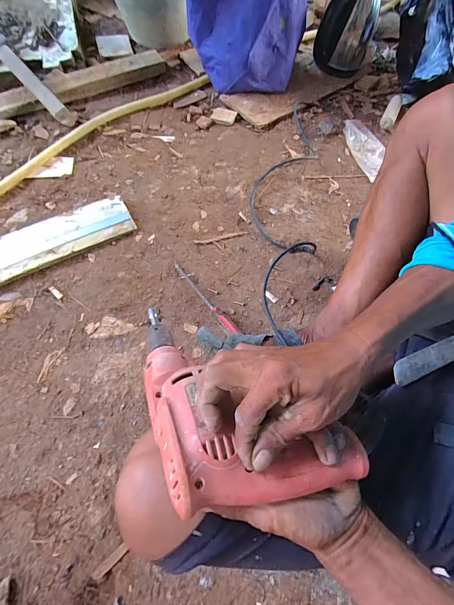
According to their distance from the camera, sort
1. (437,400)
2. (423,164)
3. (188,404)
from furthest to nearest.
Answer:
(423,164) > (437,400) > (188,404)

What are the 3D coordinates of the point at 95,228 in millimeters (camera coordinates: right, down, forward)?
(-256, -151, 644)

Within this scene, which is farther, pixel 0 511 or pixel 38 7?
pixel 38 7

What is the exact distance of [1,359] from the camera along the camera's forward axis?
58.1cm

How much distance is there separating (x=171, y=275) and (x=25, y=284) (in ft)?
0.876

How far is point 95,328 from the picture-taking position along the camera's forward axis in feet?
1.894

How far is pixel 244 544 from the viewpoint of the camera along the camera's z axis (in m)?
0.299

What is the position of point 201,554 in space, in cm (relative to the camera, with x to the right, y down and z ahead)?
(-1.9, 21.7, 29.5)

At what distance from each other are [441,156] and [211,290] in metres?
0.429

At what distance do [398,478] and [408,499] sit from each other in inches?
0.82

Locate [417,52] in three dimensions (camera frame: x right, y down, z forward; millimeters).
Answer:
(608, -801, 877)

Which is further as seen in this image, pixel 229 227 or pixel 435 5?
pixel 435 5

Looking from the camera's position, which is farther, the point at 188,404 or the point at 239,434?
the point at 188,404

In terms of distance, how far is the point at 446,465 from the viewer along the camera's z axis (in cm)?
33.0

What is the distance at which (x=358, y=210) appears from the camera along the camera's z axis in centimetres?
66.1

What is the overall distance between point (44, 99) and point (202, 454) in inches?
35.34

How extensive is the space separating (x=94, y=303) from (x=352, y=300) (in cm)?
45.4

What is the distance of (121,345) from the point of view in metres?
0.565

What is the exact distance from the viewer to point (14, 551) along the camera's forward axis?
0.487 metres

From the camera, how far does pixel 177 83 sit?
0.917 meters

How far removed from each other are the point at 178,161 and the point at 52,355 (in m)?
0.492

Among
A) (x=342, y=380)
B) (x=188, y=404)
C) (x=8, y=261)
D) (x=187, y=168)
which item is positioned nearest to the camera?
(x=342, y=380)

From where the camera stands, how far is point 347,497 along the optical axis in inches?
11.28
